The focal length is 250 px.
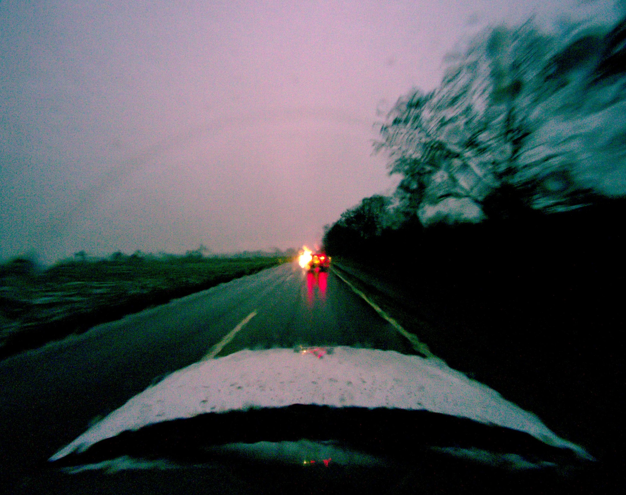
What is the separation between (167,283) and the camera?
24226mm

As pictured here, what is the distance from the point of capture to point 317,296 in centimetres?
2158

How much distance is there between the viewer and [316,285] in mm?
21723

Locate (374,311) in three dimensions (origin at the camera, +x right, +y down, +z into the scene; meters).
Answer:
(1.72, 1.78, 6.99)

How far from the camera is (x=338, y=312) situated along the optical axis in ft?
21.1

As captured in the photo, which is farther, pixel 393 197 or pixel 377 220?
pixel 377 220

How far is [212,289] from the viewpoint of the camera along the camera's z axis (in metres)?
12.1

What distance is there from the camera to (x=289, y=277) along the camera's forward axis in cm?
1565

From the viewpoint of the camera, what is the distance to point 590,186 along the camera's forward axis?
9173 mm

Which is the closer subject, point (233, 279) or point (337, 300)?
point (337, 300)

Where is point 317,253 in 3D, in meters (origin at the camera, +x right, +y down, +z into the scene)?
(0.42, 0.50, 21.95)

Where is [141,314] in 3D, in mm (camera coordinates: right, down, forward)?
(-4974, 1927, 7182)

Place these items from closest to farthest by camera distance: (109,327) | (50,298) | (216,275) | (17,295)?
(109,327)
(50,298)
(17,295)
(216,275)

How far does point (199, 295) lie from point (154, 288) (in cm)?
1337

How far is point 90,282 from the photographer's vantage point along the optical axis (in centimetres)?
3034

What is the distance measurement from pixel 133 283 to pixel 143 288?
6845mm

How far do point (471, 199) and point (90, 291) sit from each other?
30.1 m

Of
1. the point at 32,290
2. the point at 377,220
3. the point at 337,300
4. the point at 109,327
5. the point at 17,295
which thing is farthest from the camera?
the point at 377,220

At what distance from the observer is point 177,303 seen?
9244 mm

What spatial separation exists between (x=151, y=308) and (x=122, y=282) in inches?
1053

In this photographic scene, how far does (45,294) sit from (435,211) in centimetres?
3119

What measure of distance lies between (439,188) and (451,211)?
11.6 ft

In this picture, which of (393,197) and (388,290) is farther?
(393,197)
